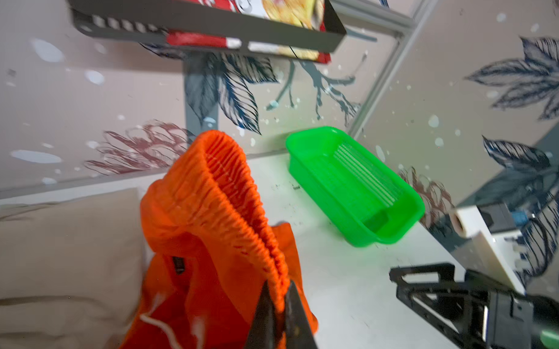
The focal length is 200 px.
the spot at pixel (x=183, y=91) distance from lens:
46.8 centimeters
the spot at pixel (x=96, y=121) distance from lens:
41.7 centimeters
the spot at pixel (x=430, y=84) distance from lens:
62.5 centimeters
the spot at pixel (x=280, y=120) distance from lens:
67.3 centimeters
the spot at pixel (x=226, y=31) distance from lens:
28.3 centimeters
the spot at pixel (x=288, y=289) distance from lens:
8.3 centimeters
